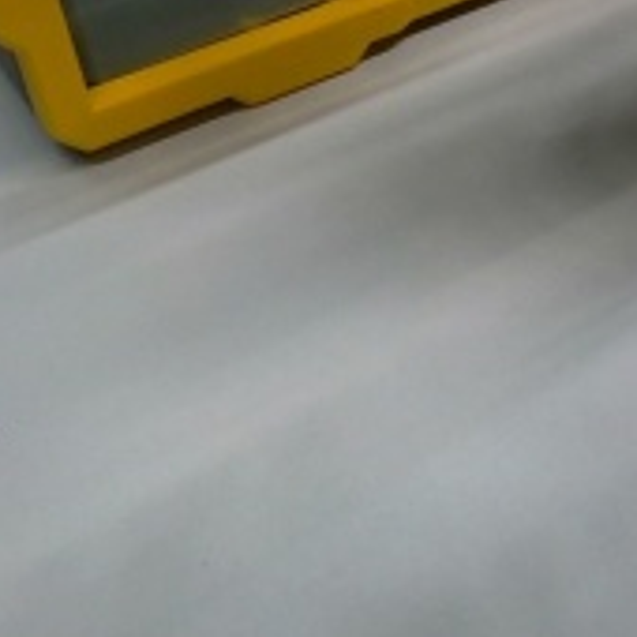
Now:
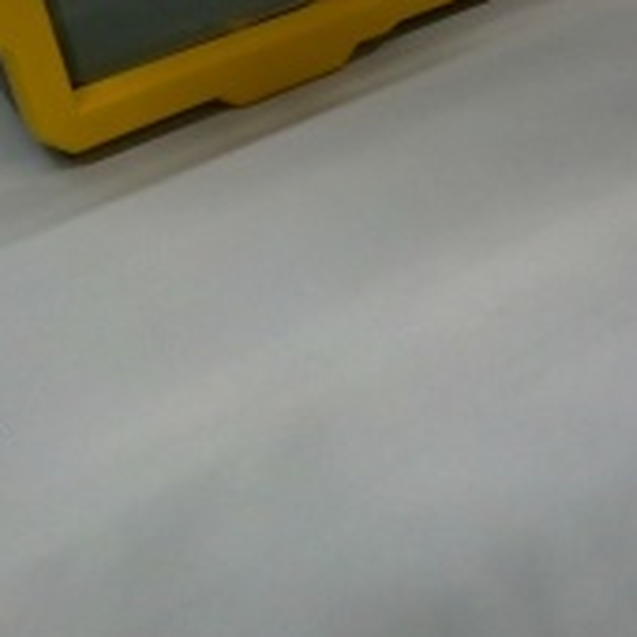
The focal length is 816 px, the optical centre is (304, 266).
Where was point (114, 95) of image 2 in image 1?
[127, 94]
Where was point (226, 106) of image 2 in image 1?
[239, 106]
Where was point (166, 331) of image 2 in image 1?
[181, 329]
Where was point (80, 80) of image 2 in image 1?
[94, 79]
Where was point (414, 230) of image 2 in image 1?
[427, 229]
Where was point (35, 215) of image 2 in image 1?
[50, 213]
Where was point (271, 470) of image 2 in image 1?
[286, 467]
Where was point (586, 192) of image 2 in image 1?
[600, 191]
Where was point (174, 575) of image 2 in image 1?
[190, 570]
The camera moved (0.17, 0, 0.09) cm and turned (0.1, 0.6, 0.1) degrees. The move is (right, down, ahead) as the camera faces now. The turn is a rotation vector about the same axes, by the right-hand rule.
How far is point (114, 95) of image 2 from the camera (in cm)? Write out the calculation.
Same point in image 1: (127, 94)
Lens distortion: small
Without the rotation = (127, 94) rotated by (-0.1, -0.6, -0.1) degrees = (118, 95)
Shift in x = 118 - 114 = 4 px, too small to triangulate
Depth by eye ≈ 29.2 cm
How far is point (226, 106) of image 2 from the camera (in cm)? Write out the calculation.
Same point in image 1: (239, 106)
Lens distortion: small
Without the rotation = (239, 106) rotated by (-0.1, -0.6, -0.1) degrees = (230, 107)
Shift in x = 230 - 226 = 4 px, too small to triangulate
Depth by eye ≈ 32.4 cm
